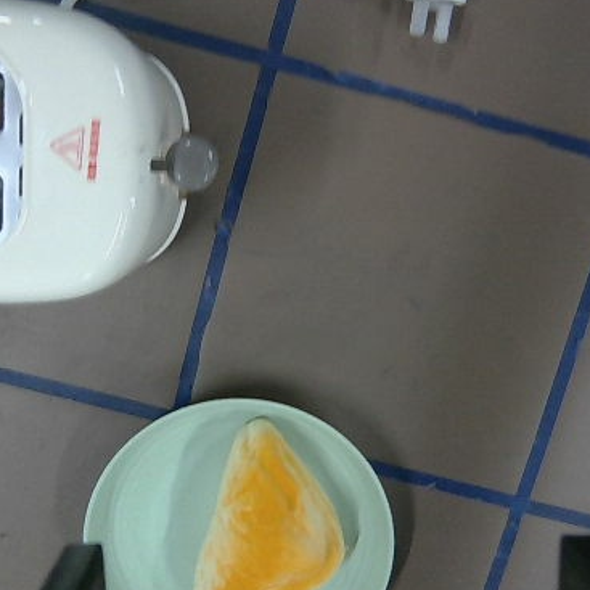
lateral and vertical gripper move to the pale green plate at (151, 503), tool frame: left 3.6 in, then down 4.5 in
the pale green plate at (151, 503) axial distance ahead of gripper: 12.1 in
